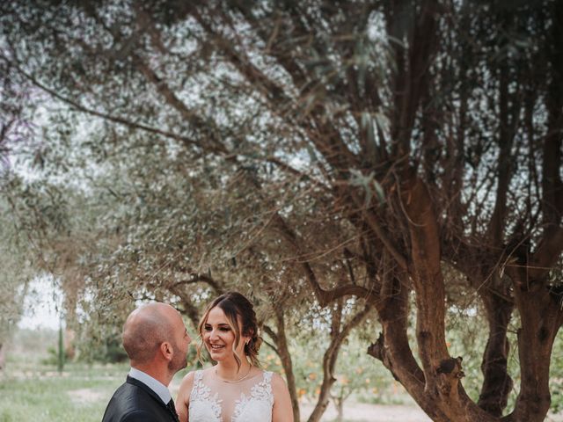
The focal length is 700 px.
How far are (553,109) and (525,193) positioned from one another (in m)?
0.75

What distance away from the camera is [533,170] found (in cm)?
304

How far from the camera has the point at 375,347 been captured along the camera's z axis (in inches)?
170

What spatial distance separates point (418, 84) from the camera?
2621mm

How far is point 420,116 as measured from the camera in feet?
8.96

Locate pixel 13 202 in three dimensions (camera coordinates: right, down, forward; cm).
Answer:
(-139, -4, 363)

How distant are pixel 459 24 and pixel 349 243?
195 centimetres

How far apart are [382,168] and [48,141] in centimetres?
164

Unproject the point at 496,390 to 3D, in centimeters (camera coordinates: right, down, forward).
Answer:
(136, 114, 444)

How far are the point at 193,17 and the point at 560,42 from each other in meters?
1.37

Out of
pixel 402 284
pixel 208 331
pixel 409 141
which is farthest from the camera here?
pixel 402 284

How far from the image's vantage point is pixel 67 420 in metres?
8.28

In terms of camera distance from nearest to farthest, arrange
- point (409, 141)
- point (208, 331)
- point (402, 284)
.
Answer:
point (409, 141) → point (208, 331) → point (402, 284)

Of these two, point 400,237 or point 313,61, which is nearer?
point 313,61

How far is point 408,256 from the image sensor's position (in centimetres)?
367

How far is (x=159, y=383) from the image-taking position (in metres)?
2.31

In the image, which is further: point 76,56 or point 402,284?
point 402,284

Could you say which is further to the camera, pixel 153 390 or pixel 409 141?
pixel 409 141

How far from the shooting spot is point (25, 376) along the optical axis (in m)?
12.6

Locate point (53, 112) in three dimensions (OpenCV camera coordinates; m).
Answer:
(-1.05, -0.45, 3.22)

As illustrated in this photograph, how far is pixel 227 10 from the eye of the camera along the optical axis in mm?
2688

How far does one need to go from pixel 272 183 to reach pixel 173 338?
1036 millimetres

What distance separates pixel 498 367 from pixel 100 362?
14254mm
